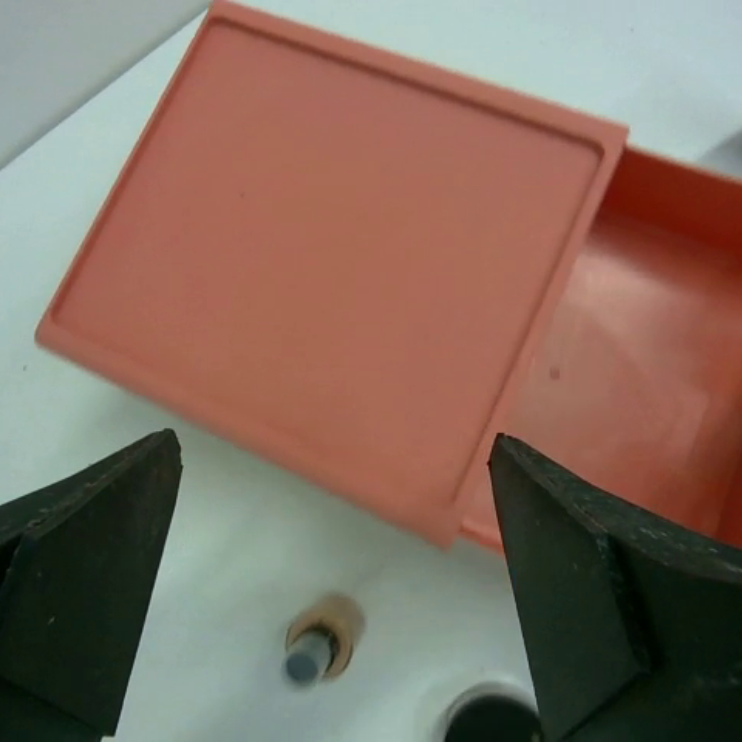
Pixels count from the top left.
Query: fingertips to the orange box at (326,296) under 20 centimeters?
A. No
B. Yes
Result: B
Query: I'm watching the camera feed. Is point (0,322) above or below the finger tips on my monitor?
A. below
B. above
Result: B
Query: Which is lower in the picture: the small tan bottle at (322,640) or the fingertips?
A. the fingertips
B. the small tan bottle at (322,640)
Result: B
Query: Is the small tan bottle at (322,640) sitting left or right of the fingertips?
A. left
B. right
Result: A
